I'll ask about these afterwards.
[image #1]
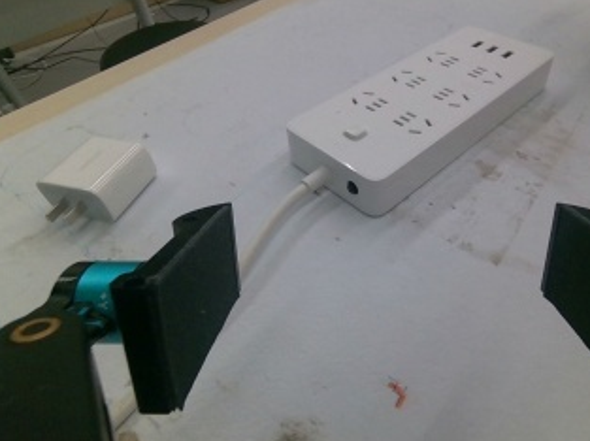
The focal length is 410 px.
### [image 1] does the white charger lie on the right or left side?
left

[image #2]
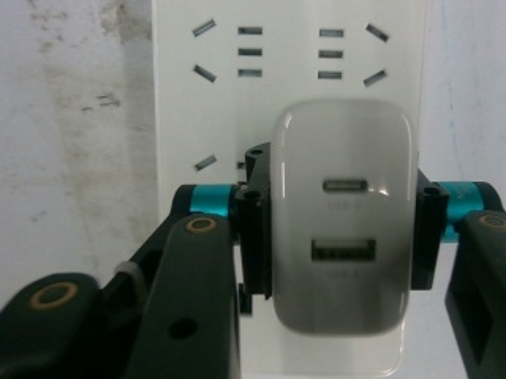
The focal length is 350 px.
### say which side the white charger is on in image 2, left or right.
right

